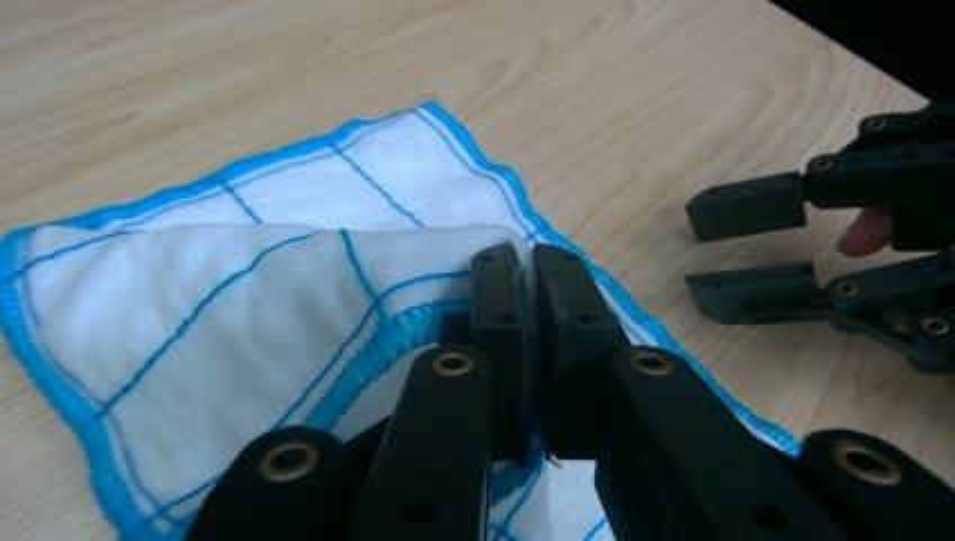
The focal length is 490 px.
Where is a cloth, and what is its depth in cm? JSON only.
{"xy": [224, 307], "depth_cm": 15.7}
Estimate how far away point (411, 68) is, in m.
0.248
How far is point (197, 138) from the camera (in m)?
0.204
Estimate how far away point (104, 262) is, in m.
0.160
